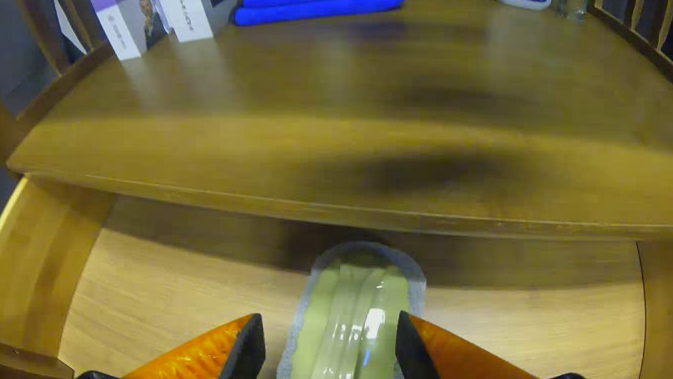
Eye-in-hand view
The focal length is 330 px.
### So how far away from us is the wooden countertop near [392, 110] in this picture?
The camera sees the wooden countertop near [392, 110] at a depth of 14.4 centimetres.

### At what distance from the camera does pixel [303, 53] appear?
The distance between the lens and pixel [303, 53] is 18.7 centimetres.

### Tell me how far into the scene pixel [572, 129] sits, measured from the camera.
As far as I can tell, pixel [572, 129] is 12.7 centimetres from the camera.

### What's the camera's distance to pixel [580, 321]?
Measured from the camera, pixel [580, 321] is 16.1 centimetres away.

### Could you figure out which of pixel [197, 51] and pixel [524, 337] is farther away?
Measured from the camera, the farther of pixel [197, 51] and pixel [524, 337] is pixel [197, 51].

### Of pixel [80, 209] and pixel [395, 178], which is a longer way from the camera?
Of pixel [80, 209] and pixel [395, 178], the more remote from the camera is pixel [80, 209].

